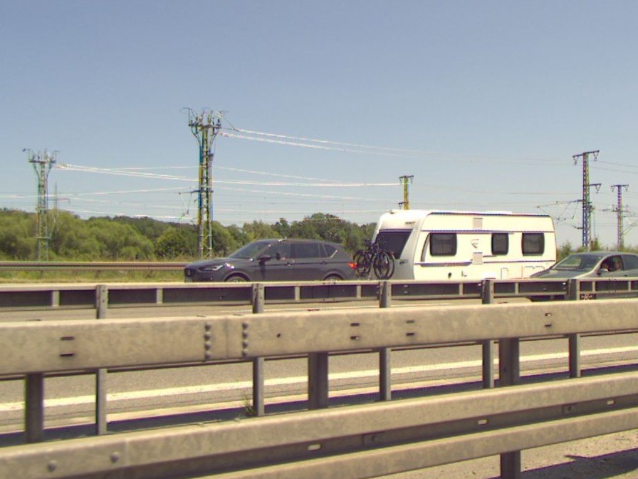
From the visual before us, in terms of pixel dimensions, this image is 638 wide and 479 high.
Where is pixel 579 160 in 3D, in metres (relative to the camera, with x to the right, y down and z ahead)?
(26.36, -7.70, 71.00)

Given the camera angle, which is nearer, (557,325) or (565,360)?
(557,325)

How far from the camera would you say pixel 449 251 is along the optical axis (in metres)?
20.5

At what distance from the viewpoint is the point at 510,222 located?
71.5 ft

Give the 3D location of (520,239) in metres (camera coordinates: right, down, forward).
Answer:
(6.35, 0.01, 22.18)

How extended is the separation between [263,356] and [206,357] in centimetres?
29

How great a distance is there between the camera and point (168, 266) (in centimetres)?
3114

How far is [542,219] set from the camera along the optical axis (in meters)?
22.4

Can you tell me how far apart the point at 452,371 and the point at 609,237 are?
148 feet

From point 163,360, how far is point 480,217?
19.1m

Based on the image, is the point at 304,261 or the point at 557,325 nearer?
the point at 557,325

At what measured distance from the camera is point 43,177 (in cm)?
7055

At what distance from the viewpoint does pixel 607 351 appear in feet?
33.4

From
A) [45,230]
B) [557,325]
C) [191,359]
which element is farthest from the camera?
[45,230]

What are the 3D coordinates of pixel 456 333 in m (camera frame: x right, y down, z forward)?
(0.72, 0.47, 3.69)

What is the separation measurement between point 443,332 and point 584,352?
7185mm

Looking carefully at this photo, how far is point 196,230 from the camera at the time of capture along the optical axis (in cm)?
5209

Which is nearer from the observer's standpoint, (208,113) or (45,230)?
(208,113)

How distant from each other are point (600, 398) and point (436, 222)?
17209mm

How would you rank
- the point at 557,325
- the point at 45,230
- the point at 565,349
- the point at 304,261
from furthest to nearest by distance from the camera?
1. the point at 45,230
2. the point at 304,261
3. the point at 565,349
4. the point at 557,325

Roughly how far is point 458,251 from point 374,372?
1446 cm

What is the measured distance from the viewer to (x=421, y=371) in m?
8.52

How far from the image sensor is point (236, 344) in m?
3.07
